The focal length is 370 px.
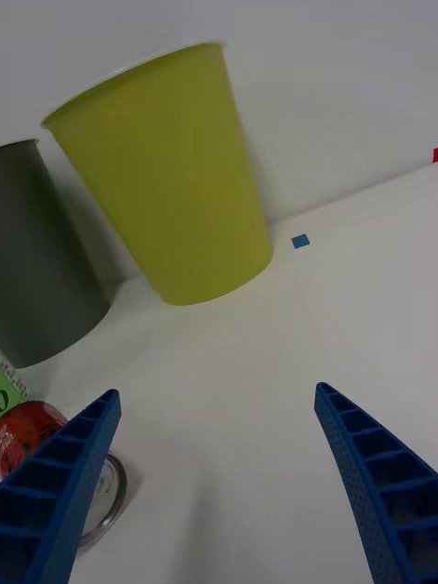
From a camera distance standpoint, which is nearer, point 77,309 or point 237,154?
point 237,154

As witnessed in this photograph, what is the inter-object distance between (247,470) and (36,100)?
508mm

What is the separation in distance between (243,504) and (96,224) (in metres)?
0.467

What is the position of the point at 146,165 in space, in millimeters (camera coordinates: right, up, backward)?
(-66, 116, -333)

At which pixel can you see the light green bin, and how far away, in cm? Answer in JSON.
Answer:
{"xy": [167, 170], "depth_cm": 33.7}

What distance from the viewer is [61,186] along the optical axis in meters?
0.523

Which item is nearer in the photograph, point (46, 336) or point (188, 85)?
point (188, 85)

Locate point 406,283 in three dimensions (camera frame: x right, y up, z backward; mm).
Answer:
(152, 7, -295)

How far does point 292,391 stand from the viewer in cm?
24.0

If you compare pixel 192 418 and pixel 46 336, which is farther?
pixel 46 336

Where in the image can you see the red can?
[33, 447]

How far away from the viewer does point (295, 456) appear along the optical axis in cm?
19.8

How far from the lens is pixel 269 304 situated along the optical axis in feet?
1.148

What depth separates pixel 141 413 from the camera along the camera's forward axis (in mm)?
280

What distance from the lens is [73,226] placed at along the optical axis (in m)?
0.472

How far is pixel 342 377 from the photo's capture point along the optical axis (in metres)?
0.234

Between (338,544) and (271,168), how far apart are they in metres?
0.462

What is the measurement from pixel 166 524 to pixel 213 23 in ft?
1.663

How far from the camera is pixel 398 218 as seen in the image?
404mm
